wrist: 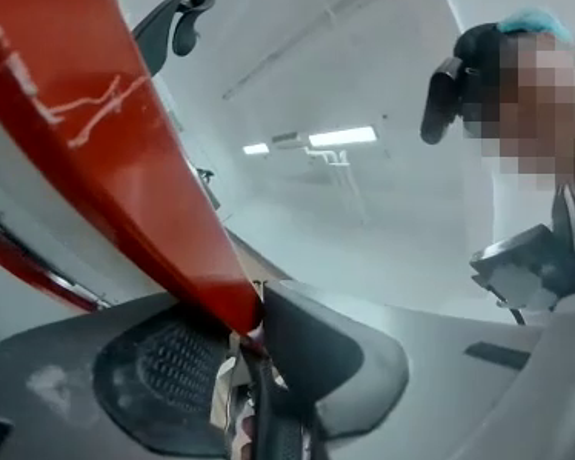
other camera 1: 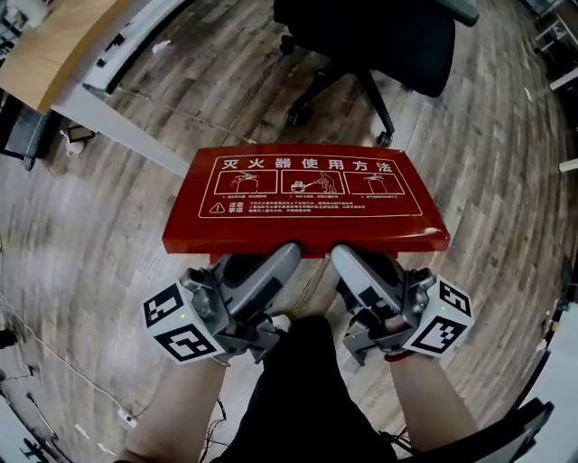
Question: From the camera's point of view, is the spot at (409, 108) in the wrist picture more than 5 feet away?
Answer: Yes

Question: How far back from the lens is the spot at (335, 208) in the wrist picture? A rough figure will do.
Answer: It's roughly 14 feet from the lens.

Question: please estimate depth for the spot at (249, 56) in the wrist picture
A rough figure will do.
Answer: Approximately 12 feet.

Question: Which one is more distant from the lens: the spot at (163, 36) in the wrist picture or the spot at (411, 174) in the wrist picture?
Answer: The spot at (411, 174) in the wrist picture is deeper.

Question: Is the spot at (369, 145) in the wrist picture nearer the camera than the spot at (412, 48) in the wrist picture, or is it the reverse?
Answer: Looks like the spot at (412, 48) in the wrist picture.

